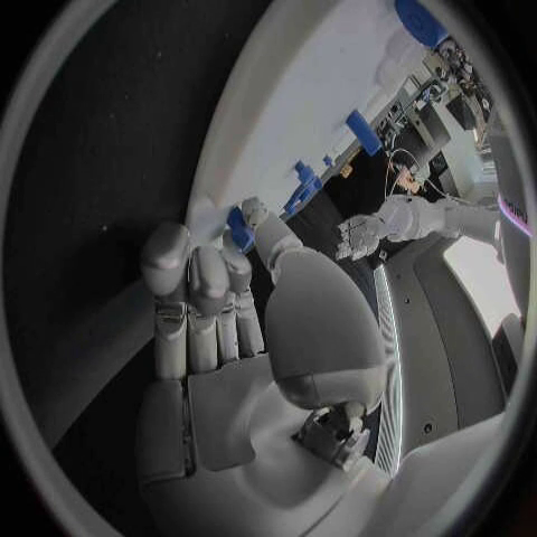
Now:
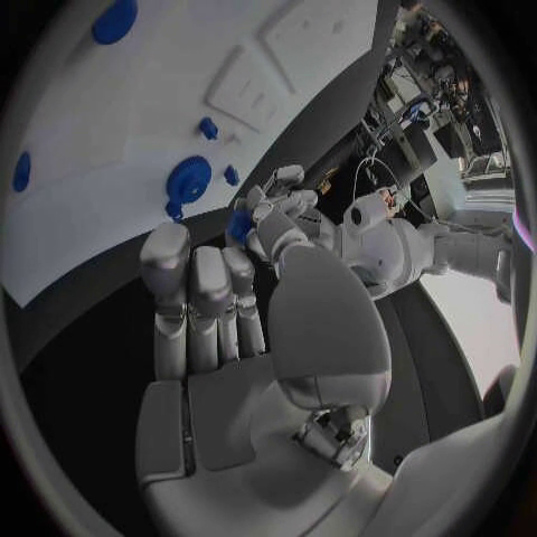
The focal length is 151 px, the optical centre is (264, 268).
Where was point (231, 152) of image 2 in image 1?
[320, 172]
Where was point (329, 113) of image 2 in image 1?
hidden
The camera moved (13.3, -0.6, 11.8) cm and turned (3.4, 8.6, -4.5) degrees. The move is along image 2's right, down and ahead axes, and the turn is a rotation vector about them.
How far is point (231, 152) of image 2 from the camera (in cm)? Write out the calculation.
In image 1: (320, 172)
Lens distortion: too large to triangulate
Depth ≈ 18.6 cm
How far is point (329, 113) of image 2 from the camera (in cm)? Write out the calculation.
In image 1: hidden, so can't triangulate
Depth ≈ 25.0 cm
